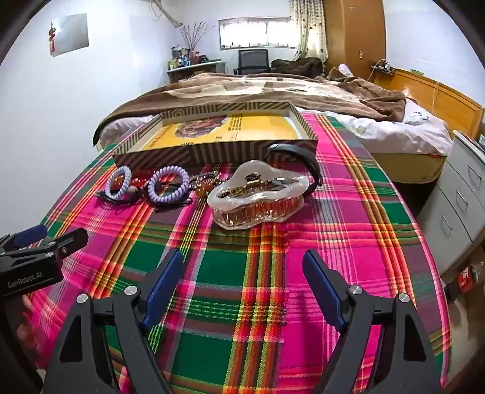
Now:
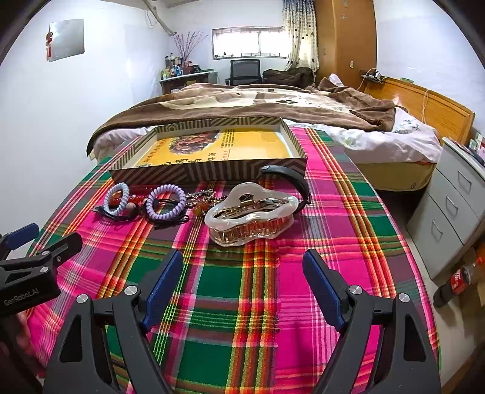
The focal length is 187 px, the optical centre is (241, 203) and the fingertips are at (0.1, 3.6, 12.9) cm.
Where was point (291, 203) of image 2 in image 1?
[301, 183]
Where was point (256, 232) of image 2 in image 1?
[263, 214]
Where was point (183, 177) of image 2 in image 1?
[188, 160]
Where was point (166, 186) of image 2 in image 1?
[169, 168]
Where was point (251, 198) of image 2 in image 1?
[258, 178]
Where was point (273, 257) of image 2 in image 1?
[282, 242]
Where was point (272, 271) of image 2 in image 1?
[280, 257]
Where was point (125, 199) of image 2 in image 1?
[126, 182]
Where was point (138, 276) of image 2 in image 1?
[136, 261]
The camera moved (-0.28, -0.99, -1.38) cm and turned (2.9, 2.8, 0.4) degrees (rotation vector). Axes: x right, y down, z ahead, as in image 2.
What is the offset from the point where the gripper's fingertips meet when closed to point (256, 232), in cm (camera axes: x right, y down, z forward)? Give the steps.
In image 1: (263, 214)
Lens distortion: small
With the camera's turn undone = (263, 214) rotated by (-2.9, -2.8, -0.4) degrees = (254, 223)
Disparity in y = 223 - 232 = -9 px, too small to triangulate
Depth ≈ 17.9 cm
Right of the camera = (x - centre x) × depth / focal length = (256 - 241) × 17.9 / 187 = 1.4 cm
Down from the camera = (y - centre y) × depth / focal length = (232 - 203) × 17.9 / 187 = 2.8 cm
Offset = (right, down, depth) - fingertips = (1.4, 2.8, 17.9) - (0.1, 3.6, 12.9) = (1.3, -0.8, 5.0) cm
Between the fingers? no
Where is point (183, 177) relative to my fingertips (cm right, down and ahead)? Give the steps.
In image 1: (188, 160)
Lens distortion: small
With the camera's turn undone = (188, 160) rotated by (-2.9, -2.8, -0.4) degrees = (178, 170)
Disparity in y = 170 - 177 = -7 px, too small to triangulate
Depth ≈ 26.6 cm
Right of the camera ≈ -8.5 cm
Down from the camera ≈ -3.8 cm
Offset = (right, down, depth) - fingertips = (-8.5, -3.8, 26.6) - (0.1, 3.6, 12.9) = (-8.6, -7.4, 13.7) cm
Between the fingers? no
